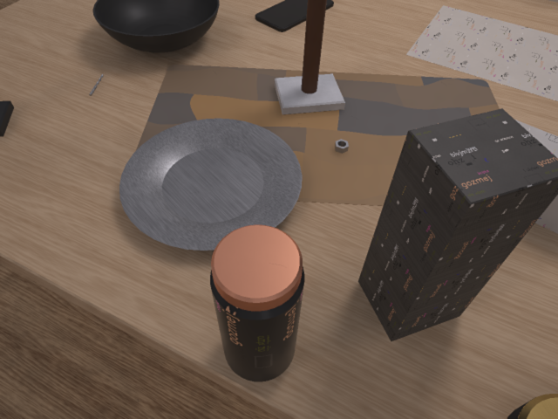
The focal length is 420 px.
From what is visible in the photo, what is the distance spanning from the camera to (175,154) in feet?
1.719

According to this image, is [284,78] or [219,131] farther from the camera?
[284,78]

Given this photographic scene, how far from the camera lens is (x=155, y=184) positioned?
0.491 m

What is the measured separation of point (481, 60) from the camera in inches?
27.24

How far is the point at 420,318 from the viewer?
0.362m

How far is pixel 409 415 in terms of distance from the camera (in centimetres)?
34.5

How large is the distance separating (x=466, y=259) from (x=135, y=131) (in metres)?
0.440

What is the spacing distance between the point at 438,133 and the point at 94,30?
0.668 metres

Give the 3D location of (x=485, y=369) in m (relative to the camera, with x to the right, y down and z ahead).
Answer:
(0.181, 0.141, 0.371)

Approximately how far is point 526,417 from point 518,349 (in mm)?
81

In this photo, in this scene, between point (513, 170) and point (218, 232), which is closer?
point (513, 170)

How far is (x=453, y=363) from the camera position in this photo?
1.226 feet

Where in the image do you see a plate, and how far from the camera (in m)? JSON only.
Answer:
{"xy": [209, 182], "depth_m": 0.500}

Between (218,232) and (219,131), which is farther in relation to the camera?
(219,131)

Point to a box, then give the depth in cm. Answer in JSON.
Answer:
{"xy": [453, 217], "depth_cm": 25.2}

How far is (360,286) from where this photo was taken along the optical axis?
0.420 meters

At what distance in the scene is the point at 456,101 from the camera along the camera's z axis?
24.35 inches

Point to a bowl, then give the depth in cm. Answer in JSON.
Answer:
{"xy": [156, 22], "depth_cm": 73.7}

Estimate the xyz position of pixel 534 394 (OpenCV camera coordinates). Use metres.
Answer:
(0.218, 0.157, 0.359)

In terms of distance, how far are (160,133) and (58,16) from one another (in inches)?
16.24

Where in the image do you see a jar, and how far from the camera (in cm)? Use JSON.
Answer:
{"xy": [257, 299], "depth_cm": 24.9}
